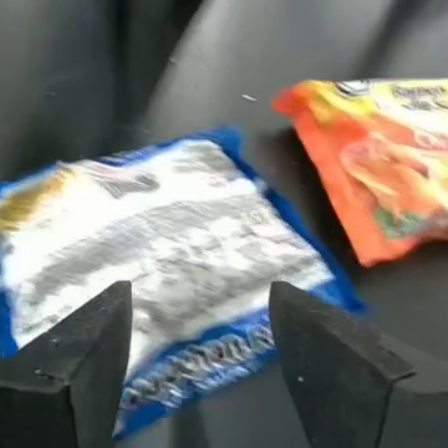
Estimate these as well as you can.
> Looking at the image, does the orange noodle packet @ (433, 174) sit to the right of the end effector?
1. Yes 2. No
1
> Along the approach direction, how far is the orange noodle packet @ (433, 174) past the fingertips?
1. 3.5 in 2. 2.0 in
1
